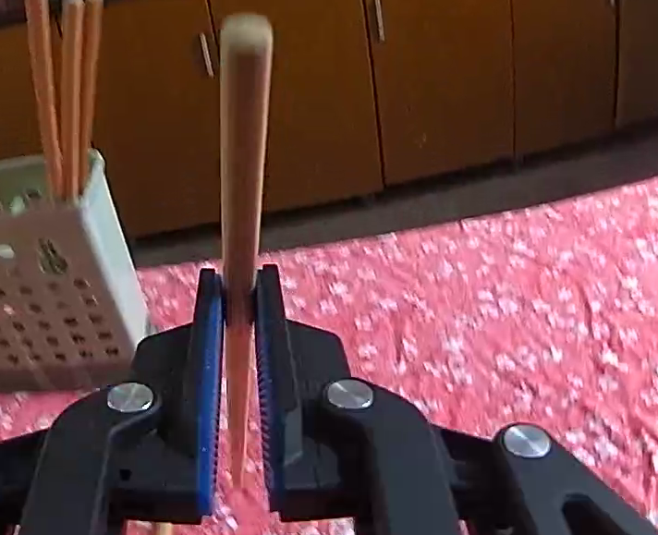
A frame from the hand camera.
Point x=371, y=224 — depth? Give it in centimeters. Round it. 156
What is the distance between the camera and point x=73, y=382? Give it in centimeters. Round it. 34
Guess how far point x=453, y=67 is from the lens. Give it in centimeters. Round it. 142
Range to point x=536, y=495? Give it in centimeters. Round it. 7
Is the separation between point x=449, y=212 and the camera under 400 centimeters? yes
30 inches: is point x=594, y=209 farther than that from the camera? no
